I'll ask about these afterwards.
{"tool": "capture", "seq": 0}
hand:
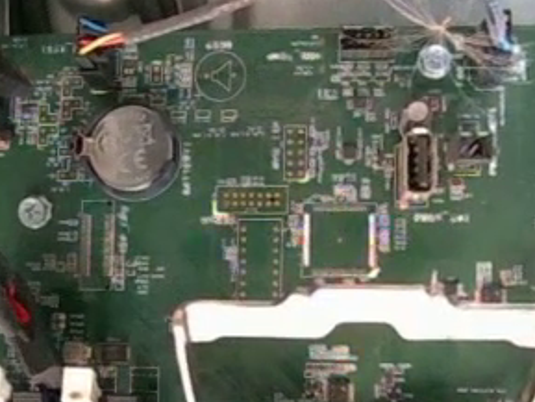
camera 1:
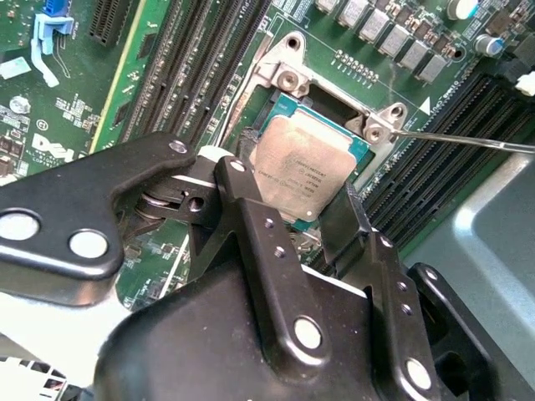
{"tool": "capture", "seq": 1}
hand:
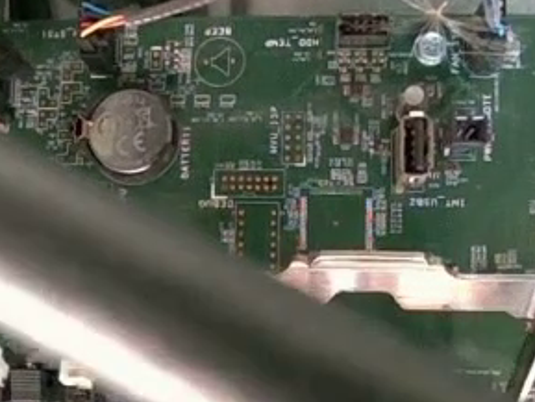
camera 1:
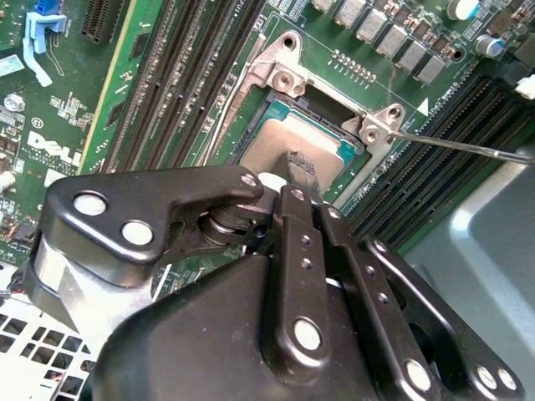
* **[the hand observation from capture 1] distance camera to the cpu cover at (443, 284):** 11.4 cm
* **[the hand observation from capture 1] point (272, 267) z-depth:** 17.0 cm
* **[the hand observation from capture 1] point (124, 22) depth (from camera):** 16.4 cm
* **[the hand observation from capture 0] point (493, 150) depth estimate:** 17.1 cm
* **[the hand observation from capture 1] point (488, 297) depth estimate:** 11.6 cm
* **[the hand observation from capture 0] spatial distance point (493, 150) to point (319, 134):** 4.0 cm
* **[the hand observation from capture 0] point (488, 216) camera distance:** 16.9 cm
